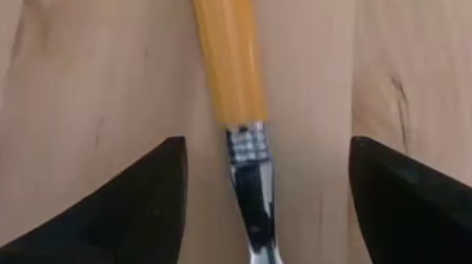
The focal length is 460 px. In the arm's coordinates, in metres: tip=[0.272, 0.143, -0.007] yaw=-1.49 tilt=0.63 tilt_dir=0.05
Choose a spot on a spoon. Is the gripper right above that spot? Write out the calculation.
Spoon: pixel (233, 60)
Where the gripper would land: (275, 153)
Error right in the image ≈ -0.010 m
Error up in the image ≈ 0.021 m
Image right, in the arm's axes = (cos(yaw), sin(yaw)) = (cos(-1.49), sin(-1.49)) = (0.081, -0.997)
Image up, in the arm's axes = (-sin(yaw), cos(yaw)) = (0.997, 0.081)
Move = error right × image right + error up × image up = -0.010 × (0.081, -0.997) + 0.021 × (0.997, 0.081) = (0.020, 0.012) m
Goal = tip + move = (0.272, 0.143) + (0.020, 0.012) = (0.292, 0.155) m
Length of the move = √(0.020² + 0.012²) = 0.023 m
Lined up (within 0.02 m)? 0.023 ≥ 0.02, so no
